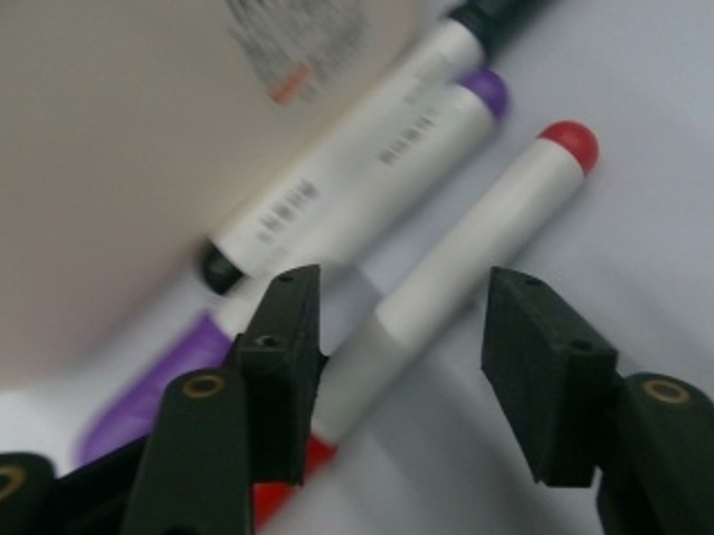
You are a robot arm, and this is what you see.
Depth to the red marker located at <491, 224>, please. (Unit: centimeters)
10.5 centimeters
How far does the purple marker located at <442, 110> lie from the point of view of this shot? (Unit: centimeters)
11.3 centimeters
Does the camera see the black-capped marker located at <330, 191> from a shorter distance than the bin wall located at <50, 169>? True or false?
false
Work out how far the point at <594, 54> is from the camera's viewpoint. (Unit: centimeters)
12.3 centimeters
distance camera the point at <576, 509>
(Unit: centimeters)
9.5 centimeters
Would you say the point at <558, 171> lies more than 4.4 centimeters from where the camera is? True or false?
true
